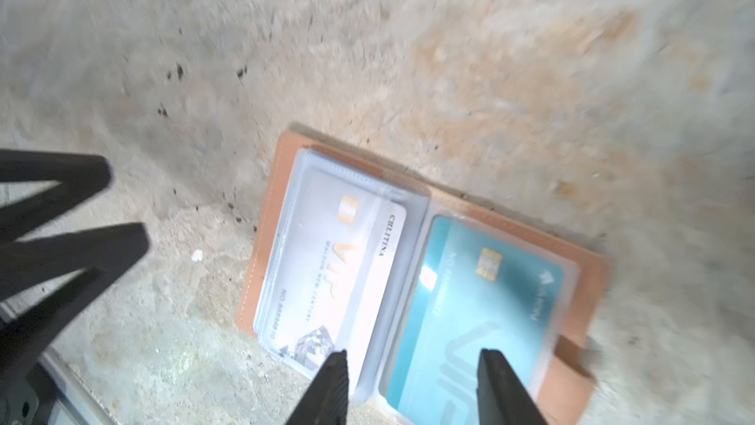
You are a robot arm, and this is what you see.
If we only count the gripper's forward direction, how far is the teal card at (472, 311) from the fingertips? Use centimetres. 4.9
If the hand keeps moving straight where it points, how far until the fingertips are level with the holder at (589, 288)? Use centimetres. 4.7
gripper has to go left to reach the holder at (589, 288)? no
Compared with the jaws, is the teal card at (472, 311) on the left or the right? right
